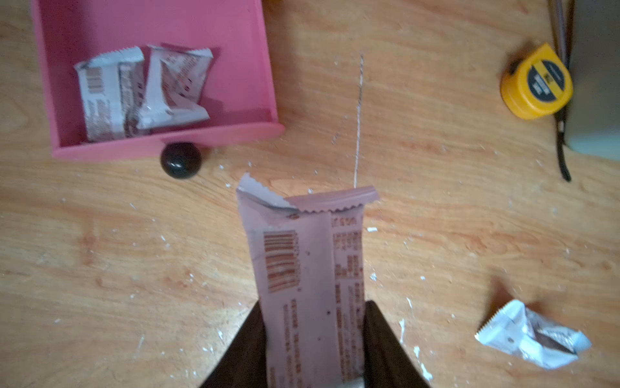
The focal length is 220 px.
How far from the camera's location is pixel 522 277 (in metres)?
0.229

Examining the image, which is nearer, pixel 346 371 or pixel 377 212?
pixel 346 371

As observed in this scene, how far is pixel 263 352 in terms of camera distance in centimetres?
7.2

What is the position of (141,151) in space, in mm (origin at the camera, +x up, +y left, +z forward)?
(30, 151, 190)

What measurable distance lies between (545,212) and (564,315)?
0.340 ft

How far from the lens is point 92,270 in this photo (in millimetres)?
197

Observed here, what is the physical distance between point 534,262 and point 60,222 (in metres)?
0.470

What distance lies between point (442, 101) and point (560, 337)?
0.777 feet

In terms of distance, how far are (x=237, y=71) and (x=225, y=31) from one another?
0.040 m

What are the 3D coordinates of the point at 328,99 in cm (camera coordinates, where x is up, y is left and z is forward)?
(8.6, -1.7, 22.3)

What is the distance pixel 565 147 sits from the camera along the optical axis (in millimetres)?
240

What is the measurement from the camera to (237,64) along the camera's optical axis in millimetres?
217

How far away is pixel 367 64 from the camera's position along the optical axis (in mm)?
229

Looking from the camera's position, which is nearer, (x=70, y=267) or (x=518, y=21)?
(x=70, y=267)

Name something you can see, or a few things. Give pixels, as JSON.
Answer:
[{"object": "white-silver cookie", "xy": [309, 269]}]

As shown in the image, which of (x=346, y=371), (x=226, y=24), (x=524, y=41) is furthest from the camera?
(x=524, y=41)

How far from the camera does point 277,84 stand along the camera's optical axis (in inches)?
8.66

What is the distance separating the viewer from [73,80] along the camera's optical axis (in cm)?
19.2
